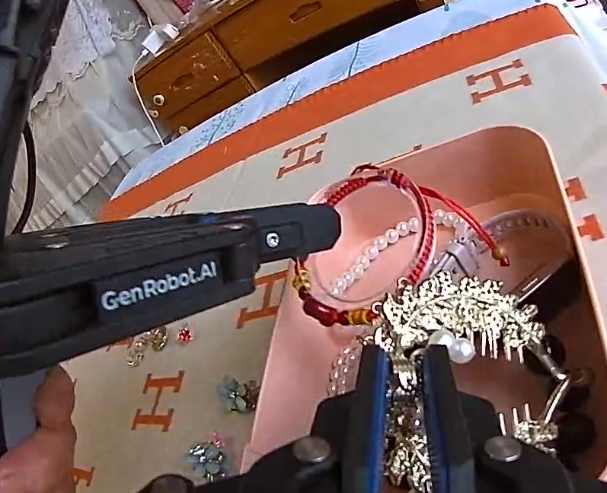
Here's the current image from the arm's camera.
Operator: Which one's further back, the spot at (251, 366) or the point seen at (460, 314)? Format: JSON
Robot: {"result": "spot at (251, 366)"}
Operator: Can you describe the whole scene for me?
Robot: A dark gripper holds a shiny, ornate metallic piece of jewellery over a container holding bracelets and other accessories. A few small sparkly ornaments lie on the tablecloth beside it, and part of a hand shows at the left edge. Behind the table there is wooden furniture with drawers and some white lacy fabric.
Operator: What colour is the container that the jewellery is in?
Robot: It is pink.
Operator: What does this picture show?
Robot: A gripper is reaching into an open container of bracelets and other jewellery on a patterned tablecloth.
Operator: Note to self: check how much farther the spot at (268, 389) is from the camera than the spot at (117, 249). Report lengths in inches. Roughly is fine. Format: JSON
Robot: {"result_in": 3}
